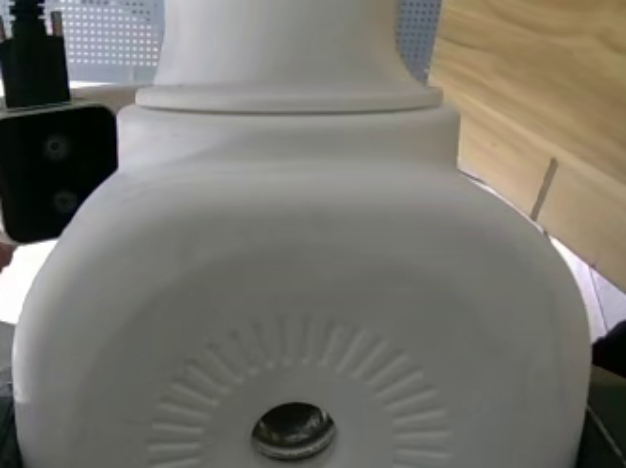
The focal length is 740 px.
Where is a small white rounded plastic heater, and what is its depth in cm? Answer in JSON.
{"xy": [301, 356], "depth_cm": 7.3}
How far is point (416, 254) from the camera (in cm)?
6.8
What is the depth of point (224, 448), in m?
0.076
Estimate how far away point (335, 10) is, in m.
0.072
